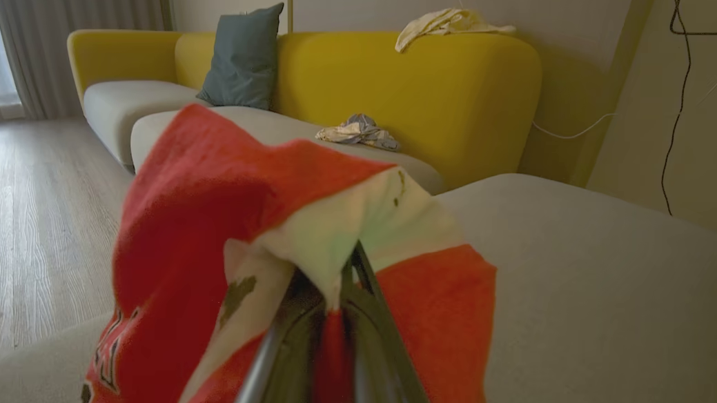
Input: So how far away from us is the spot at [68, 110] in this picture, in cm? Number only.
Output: 252.6
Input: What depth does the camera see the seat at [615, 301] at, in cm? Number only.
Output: 43.3
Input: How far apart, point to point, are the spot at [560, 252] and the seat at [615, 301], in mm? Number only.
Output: 103
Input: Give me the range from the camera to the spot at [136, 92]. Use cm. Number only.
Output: 157.2
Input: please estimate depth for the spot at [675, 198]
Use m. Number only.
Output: 1.045
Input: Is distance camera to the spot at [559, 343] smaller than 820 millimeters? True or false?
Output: True.
